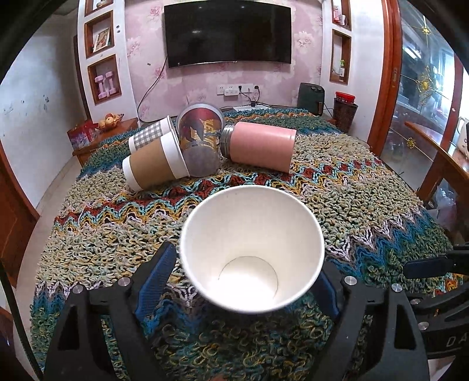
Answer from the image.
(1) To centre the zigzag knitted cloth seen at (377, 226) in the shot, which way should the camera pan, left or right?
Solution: right
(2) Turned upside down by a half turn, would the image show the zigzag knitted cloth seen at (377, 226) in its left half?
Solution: yes
